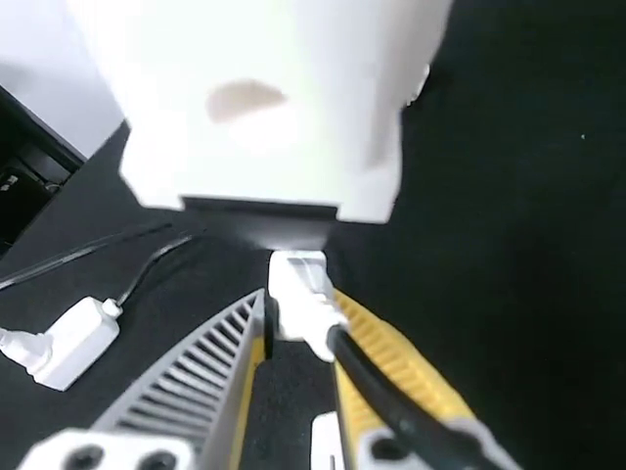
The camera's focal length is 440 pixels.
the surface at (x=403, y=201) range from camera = 24.6 cm.
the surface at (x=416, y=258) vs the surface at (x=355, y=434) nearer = The surface at (x=355, y=434).
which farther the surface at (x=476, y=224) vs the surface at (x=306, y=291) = The surface at (x=476, y=224).
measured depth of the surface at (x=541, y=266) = 19.2 cm.
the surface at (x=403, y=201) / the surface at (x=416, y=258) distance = 3.9 cm.
